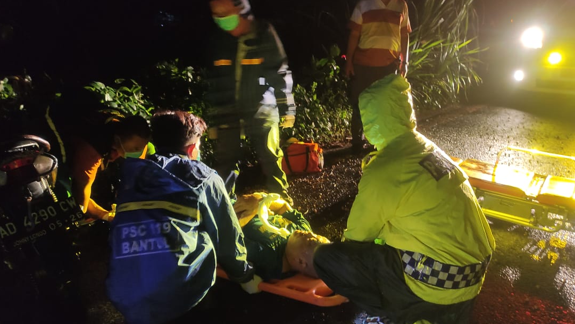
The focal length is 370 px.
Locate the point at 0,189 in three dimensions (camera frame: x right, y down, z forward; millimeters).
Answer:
(-1630, 157, 2123)

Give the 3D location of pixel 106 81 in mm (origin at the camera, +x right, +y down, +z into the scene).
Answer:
(-3021, -1353, 6215)

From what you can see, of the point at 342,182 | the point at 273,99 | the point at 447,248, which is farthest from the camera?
the point at 342,182

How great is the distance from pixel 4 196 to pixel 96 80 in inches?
178

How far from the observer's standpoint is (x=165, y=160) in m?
1.88

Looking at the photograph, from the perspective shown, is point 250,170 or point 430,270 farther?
point 250,170

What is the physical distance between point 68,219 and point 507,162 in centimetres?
501

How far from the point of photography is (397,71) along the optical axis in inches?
178

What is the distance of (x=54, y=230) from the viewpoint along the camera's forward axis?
94.2 inches

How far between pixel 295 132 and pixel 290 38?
3508mm

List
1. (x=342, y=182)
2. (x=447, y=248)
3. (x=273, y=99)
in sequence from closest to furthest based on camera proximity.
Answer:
(x=447, y=248)
(x=273, y=99)
(x=342, y=182)

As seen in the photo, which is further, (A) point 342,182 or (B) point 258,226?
(A) point 342,182

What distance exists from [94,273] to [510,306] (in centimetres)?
305

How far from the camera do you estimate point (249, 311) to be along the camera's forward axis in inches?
97.6

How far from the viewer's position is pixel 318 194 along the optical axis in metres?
4.01

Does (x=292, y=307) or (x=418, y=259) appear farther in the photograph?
(x=292, y=307)

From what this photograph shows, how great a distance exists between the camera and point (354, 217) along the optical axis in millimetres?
2051

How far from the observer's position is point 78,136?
2.88 meters

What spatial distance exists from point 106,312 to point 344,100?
489 centimetres

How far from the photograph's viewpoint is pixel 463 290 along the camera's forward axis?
1.86 metres

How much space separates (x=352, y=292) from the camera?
2.16 m

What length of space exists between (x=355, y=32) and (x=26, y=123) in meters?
3.48

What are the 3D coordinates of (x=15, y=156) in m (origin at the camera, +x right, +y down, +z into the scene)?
(-1.58, -0.03, 2.17)
